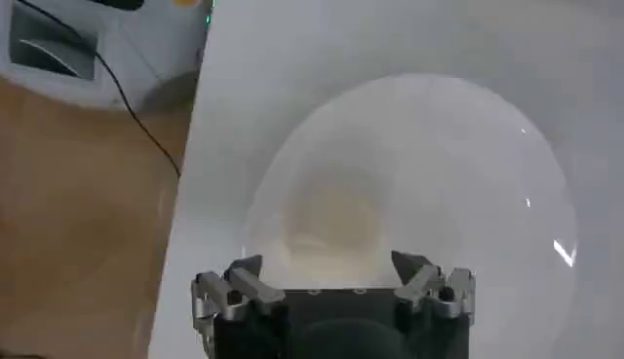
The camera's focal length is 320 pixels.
> Camera distance of the spot at (65, 243)? Tell me briefly.
Looks like 939 millimeters.
> What's nearer the camera in this picture, the spot at (80, 221) or the spot at (353, 215)? Tell me briefly.
The spot at (353, 215) is the nearer one.
> What's the range from the camera to the spot at (101, 119)? Tell me briefly.
The spot at (101, 119) sits about 940 millimeters away.
> What is the depth value of the baozi at (331, 227)? Tell me briefly.
Roughly 279 millimeters from the viewpoint.
> Guess how far the spot at (587, 302) is from the lens. Tell me briefly.
About 336 millimeters from the camera.
> Does the spot at (146, 21) appear closer to the camera than the spot at (553, 256) in this picture? Answer yes or no.
no
